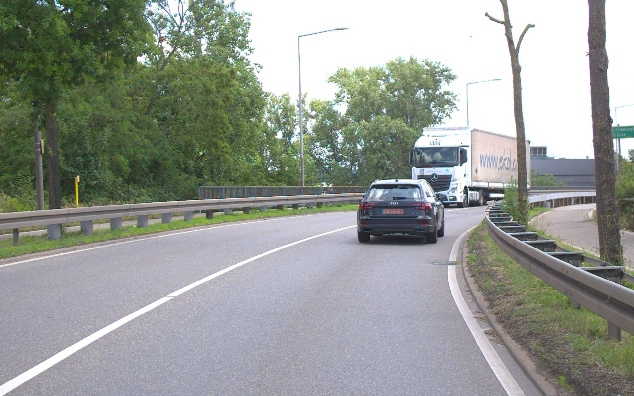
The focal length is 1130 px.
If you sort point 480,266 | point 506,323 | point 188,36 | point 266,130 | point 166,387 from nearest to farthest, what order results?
1. point 166,387
2. point 506,323
3. point 480,266
4. point 188,36
5. point 266,130

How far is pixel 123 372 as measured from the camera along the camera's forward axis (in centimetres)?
890

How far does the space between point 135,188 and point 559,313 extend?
29.9 meters

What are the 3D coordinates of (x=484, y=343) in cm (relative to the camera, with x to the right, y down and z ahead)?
(160, 140, 1064)

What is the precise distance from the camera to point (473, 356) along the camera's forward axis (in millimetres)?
9805

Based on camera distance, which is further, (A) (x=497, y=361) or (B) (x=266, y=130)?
(B) (x=266, y=130)

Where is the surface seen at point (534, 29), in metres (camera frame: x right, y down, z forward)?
(4.69, -3.49, 24.16)

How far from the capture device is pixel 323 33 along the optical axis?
55.5 metres

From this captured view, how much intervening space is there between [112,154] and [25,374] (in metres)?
28.9

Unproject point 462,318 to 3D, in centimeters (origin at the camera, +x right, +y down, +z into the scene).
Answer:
(162, 136, 1244)

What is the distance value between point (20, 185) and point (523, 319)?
28.8m

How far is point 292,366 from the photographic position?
9299mm

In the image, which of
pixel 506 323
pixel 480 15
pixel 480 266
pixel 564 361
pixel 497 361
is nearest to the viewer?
pixel 564 361

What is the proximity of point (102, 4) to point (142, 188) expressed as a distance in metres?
14.6

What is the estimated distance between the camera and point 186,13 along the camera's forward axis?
142 feet

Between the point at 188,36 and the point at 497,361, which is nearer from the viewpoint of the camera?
the point at 497,361

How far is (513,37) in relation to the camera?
24.1 m

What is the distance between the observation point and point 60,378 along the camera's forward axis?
857cm

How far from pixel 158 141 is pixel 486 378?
1266 inches

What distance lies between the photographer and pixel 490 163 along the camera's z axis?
59736mm

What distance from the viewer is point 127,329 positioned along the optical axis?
1133cm

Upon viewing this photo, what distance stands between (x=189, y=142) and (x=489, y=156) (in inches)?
842

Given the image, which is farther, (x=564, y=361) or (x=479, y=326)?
(x=479, y=326)
